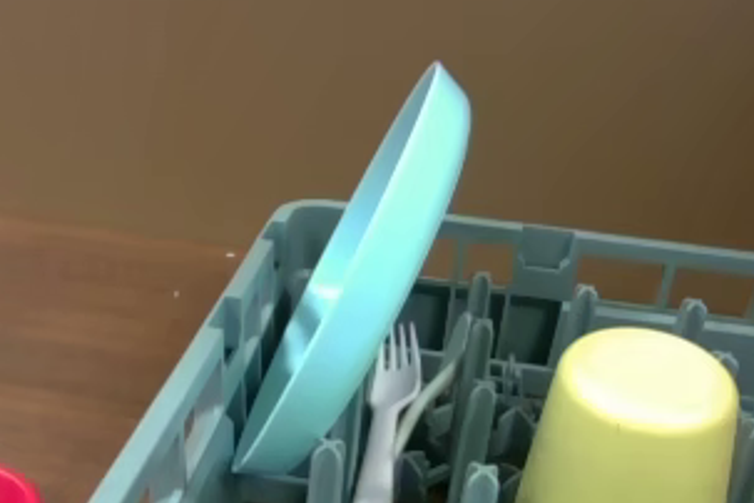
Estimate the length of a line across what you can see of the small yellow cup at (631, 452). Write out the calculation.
Actual span ≈ 6.1 cm
Edge pixels: (538, 423), (728, 483)
Apparent span = √((728 - 538)² + (483 - 423)²) = 199 px
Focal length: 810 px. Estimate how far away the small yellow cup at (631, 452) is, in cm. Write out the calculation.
Depth = focal length · actual span / apparent span = 810 · 6.1 / 199 = 24.8 cm
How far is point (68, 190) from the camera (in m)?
0.650
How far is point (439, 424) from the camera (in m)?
0.381
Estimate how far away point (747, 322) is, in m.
0.451
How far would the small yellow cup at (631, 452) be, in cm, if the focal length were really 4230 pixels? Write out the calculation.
Depth = focal length · actual span / apparent span = 4230 · 6.1 / 199 = 129.7 cm
